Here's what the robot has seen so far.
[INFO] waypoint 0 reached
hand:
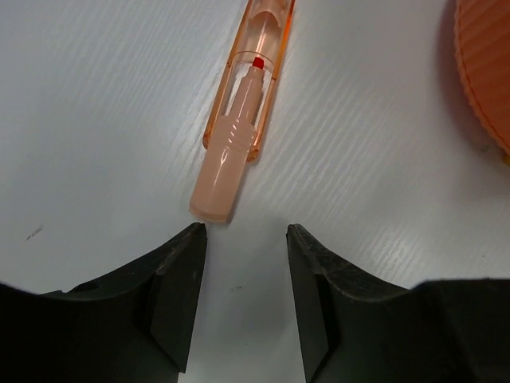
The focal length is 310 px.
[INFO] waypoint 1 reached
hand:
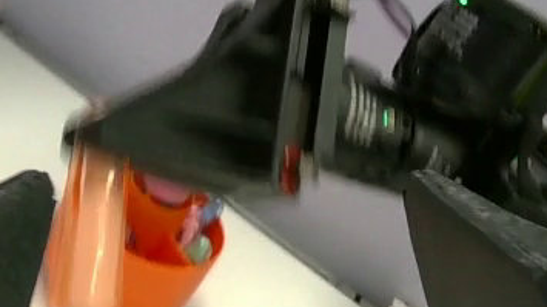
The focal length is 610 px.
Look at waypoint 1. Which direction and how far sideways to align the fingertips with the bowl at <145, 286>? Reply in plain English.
Measured sideways from the fingers, the position of the bowl at <145, 286> is 7.9 cm to the left.
